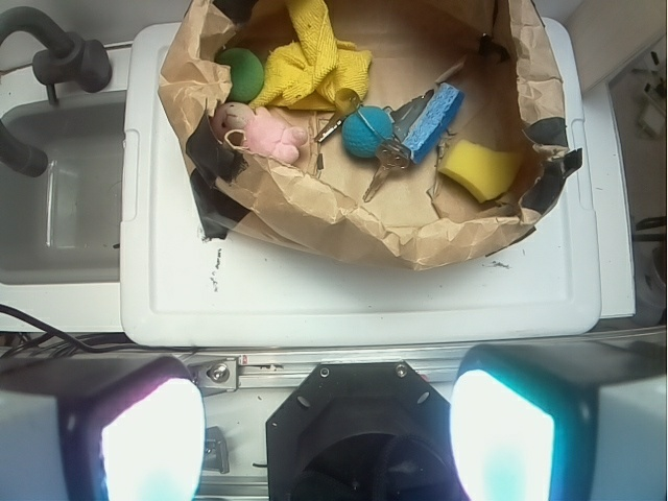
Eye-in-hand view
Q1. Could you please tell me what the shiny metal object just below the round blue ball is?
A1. It is a metal key.

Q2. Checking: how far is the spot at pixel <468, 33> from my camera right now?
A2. 269 mm

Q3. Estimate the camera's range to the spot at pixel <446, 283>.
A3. 278 mm

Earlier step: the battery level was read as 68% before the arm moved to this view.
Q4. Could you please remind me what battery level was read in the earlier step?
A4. The battery level was read as 68%.

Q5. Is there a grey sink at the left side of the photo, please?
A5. Yes, there is a grey sink at the left side.

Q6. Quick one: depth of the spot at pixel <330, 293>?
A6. 278 mm

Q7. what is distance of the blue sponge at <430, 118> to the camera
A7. 261 mm

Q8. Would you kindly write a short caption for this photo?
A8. Colourful small items in an open paper bag

